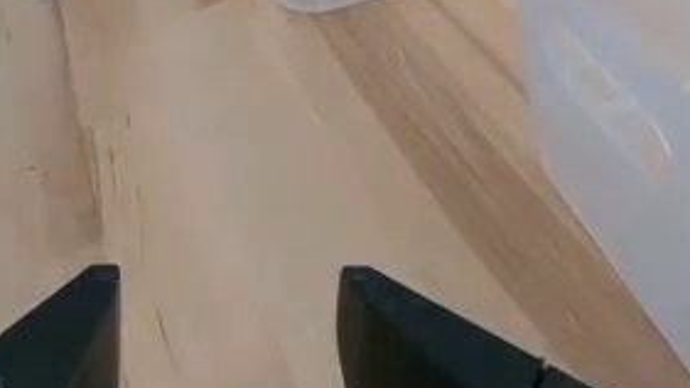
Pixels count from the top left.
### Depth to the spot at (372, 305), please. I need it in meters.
Roughly 0.10 meters.

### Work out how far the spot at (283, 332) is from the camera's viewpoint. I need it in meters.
Roughly 0.24 meters.

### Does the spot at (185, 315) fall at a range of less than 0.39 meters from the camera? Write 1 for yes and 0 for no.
1

